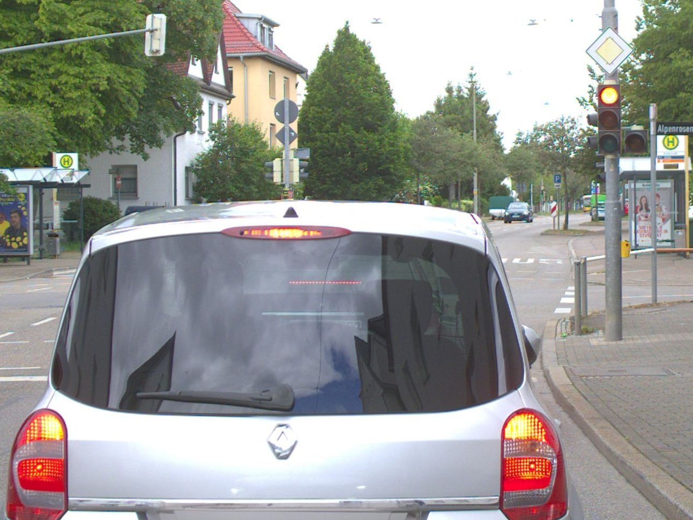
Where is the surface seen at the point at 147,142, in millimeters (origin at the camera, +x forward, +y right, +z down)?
(79111, -8574, -5031)

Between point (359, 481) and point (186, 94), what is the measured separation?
70.5m

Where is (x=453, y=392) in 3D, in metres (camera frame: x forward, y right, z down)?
(4.87, 0.28, 0.35)

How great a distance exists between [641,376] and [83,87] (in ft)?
155

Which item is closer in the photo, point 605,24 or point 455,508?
point 455,508

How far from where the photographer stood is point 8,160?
50.6 metres

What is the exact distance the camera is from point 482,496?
188 inches

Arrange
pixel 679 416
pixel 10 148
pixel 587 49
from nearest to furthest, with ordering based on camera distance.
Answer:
pixel 679 416 → pixel 587 49 → pixel 10 148

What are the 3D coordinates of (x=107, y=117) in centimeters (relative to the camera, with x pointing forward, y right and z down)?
(6164, -800, -476)

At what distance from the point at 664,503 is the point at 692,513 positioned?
73 centimetres

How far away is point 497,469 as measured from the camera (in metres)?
4.79

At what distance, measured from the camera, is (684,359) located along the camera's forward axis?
61.3 ft

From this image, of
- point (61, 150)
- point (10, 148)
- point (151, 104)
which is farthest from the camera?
point (151, 104)

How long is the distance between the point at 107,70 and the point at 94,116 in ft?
8.98

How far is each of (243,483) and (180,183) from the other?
74.5 m

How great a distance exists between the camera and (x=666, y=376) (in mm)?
16528

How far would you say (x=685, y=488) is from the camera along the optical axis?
31.8 feet

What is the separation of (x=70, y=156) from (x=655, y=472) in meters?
49.8

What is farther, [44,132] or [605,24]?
[44,132]

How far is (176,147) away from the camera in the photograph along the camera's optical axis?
78816 millimetres

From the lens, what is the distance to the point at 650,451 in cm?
1129

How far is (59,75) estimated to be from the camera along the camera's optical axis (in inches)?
2448

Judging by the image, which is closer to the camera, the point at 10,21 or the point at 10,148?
the point at 10,148
